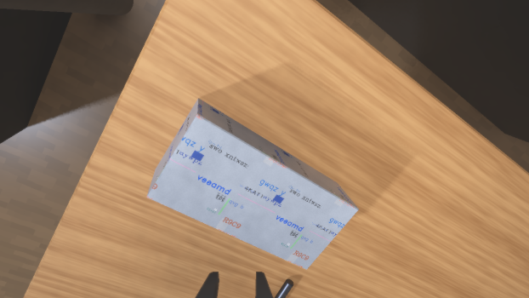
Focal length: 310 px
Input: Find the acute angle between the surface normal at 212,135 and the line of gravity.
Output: 0 deg
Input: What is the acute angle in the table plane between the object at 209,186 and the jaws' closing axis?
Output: 35 deg
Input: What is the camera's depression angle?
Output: 66 deg
